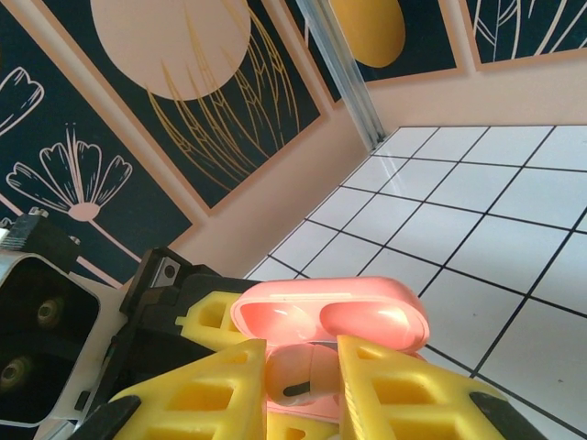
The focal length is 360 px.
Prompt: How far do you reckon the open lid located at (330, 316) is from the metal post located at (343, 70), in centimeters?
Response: About 74.2 cm

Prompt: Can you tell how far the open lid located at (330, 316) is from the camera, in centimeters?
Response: About 10.3 cm

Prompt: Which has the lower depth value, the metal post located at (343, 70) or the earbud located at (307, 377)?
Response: The earbud

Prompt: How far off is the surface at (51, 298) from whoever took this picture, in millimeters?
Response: About 112 mm

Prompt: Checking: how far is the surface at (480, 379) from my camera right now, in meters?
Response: About 0.333 m

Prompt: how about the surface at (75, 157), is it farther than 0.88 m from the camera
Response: Nope

